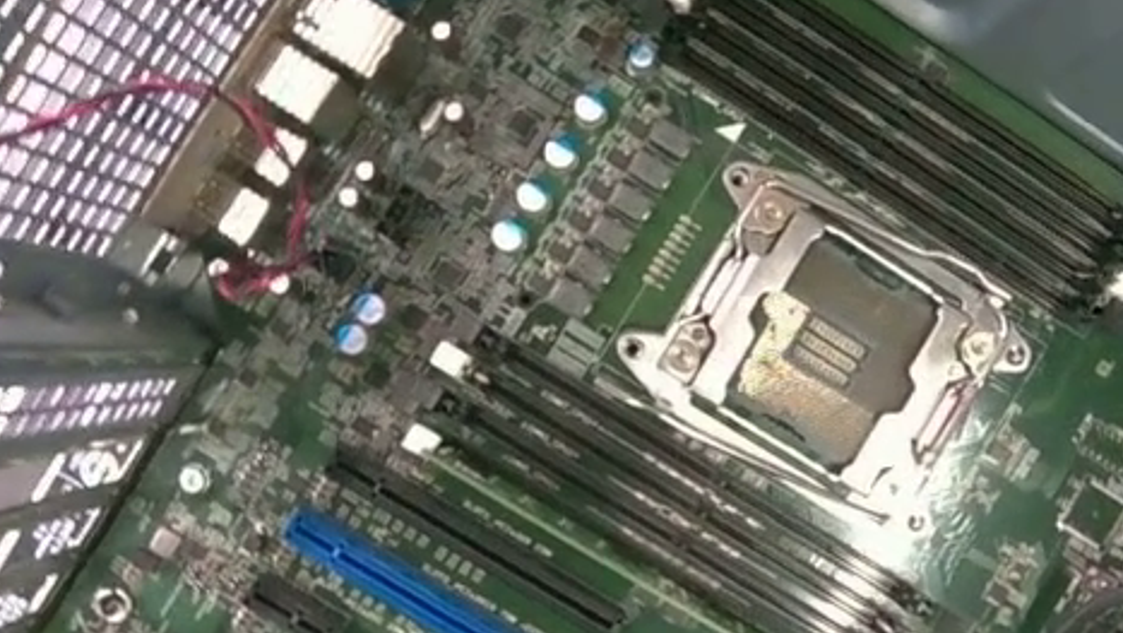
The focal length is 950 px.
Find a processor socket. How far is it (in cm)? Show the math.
Location: (828, 352)
Edge pixels: (697, 280), (962, 417)
Span in the image = sqrt((962 - 697)^2 + (417 - 280)^2) = 298 px
True span: about 8.6 cm
Distance = focal length * true span / span in the image = 950 * 8.6 / 298 = 27.4 cm
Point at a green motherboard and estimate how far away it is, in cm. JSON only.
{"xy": [491, 444], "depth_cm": 26.4}
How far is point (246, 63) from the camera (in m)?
0.228
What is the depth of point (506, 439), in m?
0.262
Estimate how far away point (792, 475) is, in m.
0.269
